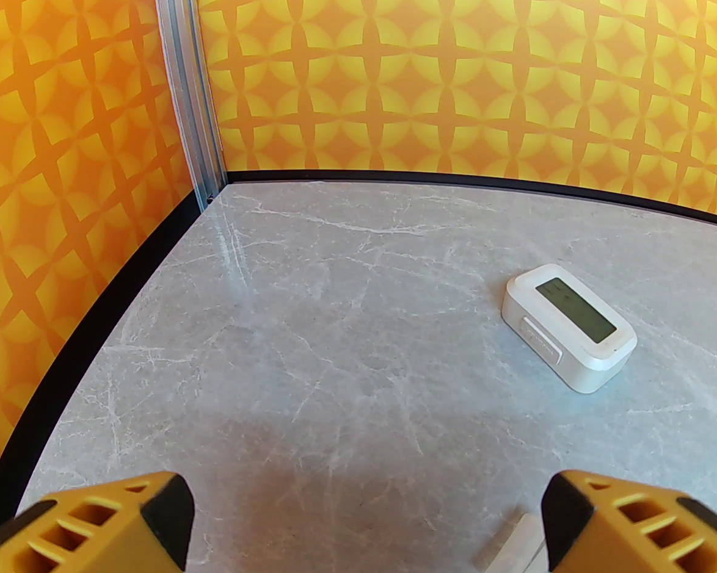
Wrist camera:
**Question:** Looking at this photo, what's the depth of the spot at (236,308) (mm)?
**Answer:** 287mm

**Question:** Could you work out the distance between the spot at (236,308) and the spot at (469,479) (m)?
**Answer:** 0.195m

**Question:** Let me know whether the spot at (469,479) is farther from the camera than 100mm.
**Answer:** yes

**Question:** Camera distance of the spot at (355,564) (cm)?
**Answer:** 15.2cm

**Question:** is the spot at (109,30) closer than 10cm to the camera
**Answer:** no

